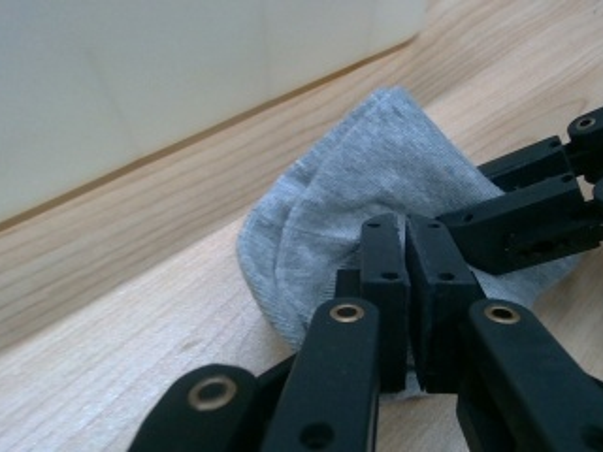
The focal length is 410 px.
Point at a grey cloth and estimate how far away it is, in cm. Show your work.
Pixel: (383, 166)
Edges: (249, 285), (443, 138)
Size in pixels = √((443 − 249)² + (285 − 138)²) = 243 px
Real size ≈ 5.9 cm
Distance from the camera = focal length × real size ÷ size in pixels = 410 × 5.9 ÷ 243 = 10.0 cm
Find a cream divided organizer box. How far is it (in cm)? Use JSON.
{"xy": [100, 80], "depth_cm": 12.0}
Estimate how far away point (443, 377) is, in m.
0.07
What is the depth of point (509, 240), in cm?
10.1
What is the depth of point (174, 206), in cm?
14.4
